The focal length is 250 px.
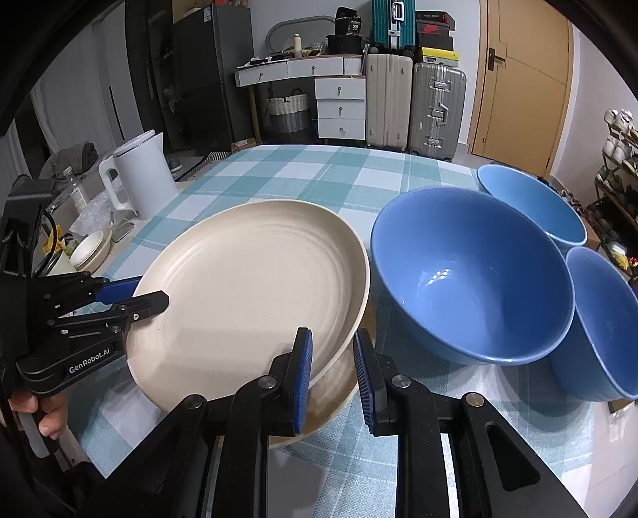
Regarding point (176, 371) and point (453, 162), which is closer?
point (176, 371)

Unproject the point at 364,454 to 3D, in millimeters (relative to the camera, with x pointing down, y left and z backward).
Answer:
(138, -26, -149)

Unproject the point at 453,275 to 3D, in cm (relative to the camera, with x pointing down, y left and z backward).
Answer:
(0.1, -13.3, -24.2)

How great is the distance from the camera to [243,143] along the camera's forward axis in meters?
1.893

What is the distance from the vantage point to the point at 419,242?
0.230 meters

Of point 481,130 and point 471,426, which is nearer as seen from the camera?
point 471,426

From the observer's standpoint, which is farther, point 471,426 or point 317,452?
point 317,452

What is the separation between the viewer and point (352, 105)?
153.7cm

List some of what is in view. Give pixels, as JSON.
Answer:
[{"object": "cream plate", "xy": [255, 287]}]

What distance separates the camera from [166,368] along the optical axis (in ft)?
0.438

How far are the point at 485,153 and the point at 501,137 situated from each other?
0.882 ft

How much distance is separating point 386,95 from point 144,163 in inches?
65.62

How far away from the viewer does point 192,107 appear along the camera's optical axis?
1.672 metres

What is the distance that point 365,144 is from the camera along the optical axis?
5.839 feet

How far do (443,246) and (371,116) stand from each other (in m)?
1.779

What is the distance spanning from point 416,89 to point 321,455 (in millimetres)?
1946

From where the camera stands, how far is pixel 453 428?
2.44 inches

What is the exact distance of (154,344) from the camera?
140 mm
